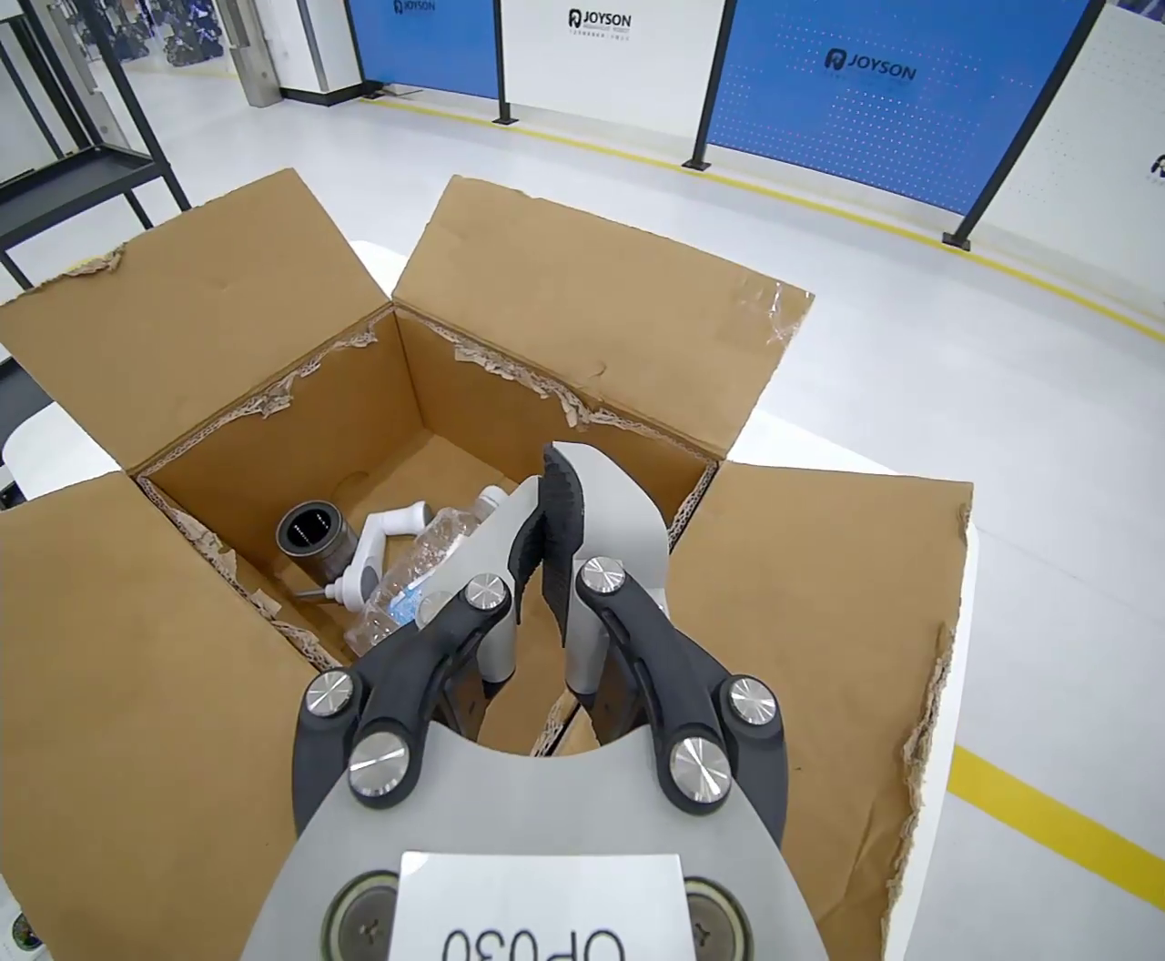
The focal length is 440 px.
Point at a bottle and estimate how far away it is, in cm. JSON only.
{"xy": [390, 605], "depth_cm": 33.9}
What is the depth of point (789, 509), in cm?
23.4
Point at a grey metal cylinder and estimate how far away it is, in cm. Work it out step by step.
Location: (313, 531)
Opposite edges: (290, 510), (347, 565)
Size in the image = sqrt((347 - 290)^2 + (565 - 510)^2) = 79 px
Physical size ≈ 6.2 cm
Distance from the camera = focal length * physical size / size in the image = 440 * 6.2 / 79 = 34.5 cm
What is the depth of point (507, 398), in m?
0.36
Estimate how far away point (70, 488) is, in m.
0.25
